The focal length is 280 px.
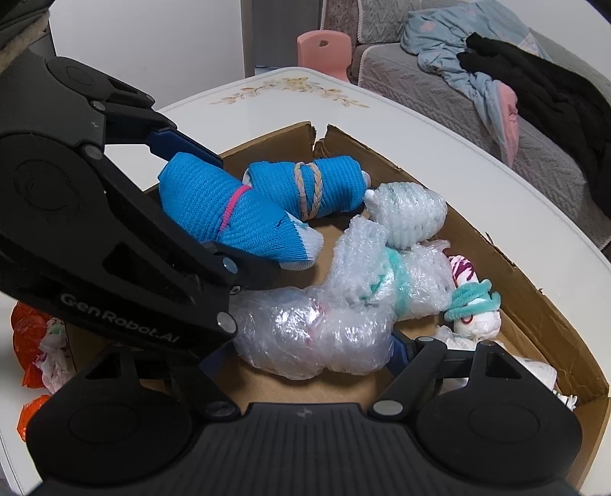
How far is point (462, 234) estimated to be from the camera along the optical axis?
16.8 centimetres

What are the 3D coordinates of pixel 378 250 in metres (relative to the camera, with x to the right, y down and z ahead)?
(0.036, -0.006, 0.145)

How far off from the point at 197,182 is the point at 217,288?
0.194ft

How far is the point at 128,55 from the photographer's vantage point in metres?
0.72

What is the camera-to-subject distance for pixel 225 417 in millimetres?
60

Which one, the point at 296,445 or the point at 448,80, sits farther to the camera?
the point at 448,80

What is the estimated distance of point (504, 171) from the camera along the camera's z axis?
0.936 ft

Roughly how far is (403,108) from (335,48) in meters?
0.77

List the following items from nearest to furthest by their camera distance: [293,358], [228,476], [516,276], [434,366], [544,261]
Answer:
[228,476] < [434,366] < [293,358] < [516,276] < [544,261]

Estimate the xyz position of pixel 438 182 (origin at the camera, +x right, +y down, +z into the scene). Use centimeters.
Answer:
(13.3, -8.0, 26.2)

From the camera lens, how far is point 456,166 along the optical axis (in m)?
0.28

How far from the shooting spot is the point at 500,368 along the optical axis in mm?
78

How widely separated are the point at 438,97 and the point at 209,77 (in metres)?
0.98

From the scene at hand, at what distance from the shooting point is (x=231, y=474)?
1.71 inches

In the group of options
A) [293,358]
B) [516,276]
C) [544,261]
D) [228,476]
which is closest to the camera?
[228,476]

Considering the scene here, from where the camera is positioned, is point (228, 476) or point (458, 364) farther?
point (458, 364)

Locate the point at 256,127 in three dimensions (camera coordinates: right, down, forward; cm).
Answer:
(-6.5, -16.4, 31.7)

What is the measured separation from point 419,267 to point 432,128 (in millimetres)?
278

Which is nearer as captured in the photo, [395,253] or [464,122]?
[395,253]

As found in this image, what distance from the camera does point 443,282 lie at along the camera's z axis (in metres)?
0.16

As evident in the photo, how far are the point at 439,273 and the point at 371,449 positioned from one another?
0.13 m

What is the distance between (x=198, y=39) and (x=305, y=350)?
133.1 centimetres

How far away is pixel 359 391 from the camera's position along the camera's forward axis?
0.15 metres
